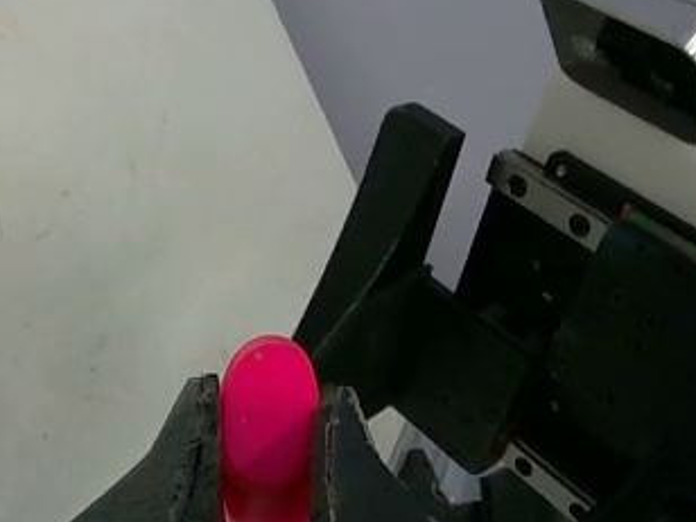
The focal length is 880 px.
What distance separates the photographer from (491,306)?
0.232 meters

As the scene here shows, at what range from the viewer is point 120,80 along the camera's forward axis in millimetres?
505

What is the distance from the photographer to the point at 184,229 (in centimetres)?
51.6

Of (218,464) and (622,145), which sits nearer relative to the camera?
(218,464)

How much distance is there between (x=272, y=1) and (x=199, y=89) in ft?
0.638

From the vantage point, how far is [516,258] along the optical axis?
8.88 inches

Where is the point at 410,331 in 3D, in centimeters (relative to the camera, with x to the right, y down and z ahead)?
(1.6, 1.8, 23.3)

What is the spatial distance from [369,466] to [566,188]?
13.3 cm

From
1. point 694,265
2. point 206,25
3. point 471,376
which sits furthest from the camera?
point 206,25

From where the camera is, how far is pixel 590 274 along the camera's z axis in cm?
21.2

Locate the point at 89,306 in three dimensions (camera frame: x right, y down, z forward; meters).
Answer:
(-0.125, 0.022, 0.423)

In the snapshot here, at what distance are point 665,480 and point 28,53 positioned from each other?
1.192 feet

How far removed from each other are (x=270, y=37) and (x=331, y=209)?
0.149 m

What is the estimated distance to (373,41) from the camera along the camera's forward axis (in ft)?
2.562

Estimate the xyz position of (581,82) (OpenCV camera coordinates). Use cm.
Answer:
(5.6, -4.3, 21.0)

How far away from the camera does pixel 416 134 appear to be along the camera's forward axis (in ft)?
0.713

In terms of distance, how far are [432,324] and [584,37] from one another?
81mm

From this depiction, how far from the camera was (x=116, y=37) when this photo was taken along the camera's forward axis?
516 millimetres

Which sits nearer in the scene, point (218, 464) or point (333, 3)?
point (218, 464)

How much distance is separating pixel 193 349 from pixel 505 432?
0.932ft

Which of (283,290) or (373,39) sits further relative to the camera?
(373,39)

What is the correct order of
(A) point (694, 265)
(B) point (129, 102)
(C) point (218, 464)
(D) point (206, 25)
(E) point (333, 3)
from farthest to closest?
(E) point (333, 3), (D) point (206, 25), (B) point (129, 102), (A) point (694, 265), (C) point (218, 464)

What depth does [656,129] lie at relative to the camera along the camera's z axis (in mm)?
204
